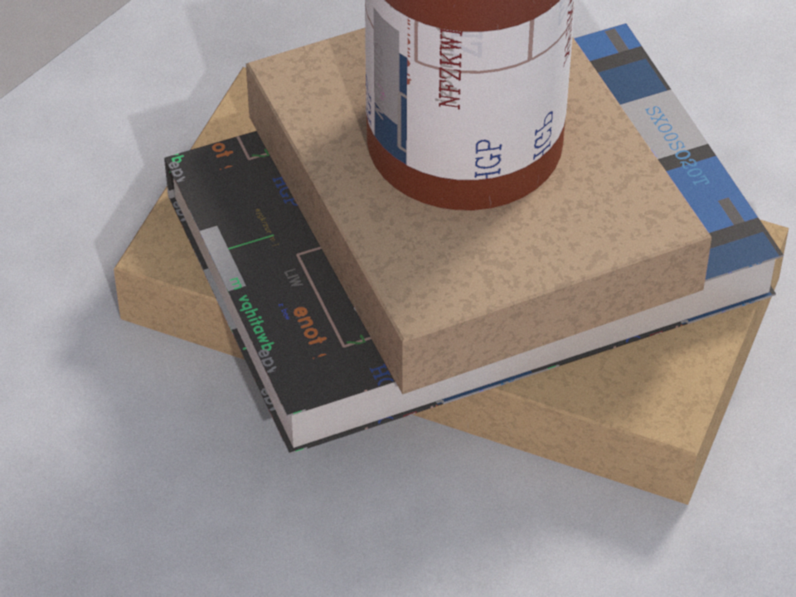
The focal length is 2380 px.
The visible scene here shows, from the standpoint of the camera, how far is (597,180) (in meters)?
0.788

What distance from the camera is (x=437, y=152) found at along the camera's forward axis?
0.760 m

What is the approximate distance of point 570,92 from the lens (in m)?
0.814

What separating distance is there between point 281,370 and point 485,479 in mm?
85

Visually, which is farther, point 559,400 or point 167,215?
point 167,215

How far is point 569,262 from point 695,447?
7.5cm

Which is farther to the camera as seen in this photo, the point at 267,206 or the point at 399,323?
the point at 267,206

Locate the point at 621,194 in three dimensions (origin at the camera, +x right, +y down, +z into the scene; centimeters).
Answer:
(7.4, -3.4, 78.4)

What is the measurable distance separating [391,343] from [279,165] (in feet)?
0.324

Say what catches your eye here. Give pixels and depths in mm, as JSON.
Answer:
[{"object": "box", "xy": [484, 260], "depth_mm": 765}]

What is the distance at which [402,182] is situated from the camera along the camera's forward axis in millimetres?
780

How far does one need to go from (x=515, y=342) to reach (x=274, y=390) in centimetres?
8.1

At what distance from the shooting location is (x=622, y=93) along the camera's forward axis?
2.800 ft

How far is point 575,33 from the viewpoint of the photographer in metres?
0.946

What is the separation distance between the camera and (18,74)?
6.824 ft

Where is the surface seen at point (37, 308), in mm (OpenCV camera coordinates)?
(-130, 3, 855)

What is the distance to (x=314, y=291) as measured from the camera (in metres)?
0.794
